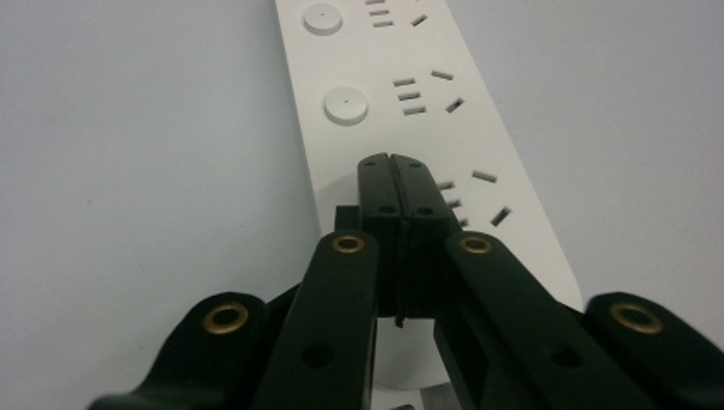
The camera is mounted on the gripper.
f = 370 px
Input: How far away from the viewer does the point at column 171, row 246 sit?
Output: I'd estimate 137 millimeters.
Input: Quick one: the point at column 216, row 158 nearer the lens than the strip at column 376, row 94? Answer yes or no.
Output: no
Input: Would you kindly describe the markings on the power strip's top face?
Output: It has groups of narrow slots, with round raised buttons beside some of them.
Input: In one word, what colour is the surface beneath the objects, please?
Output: Grey
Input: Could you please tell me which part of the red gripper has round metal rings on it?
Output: The gripper is black, not red.
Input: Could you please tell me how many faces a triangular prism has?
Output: Five faces
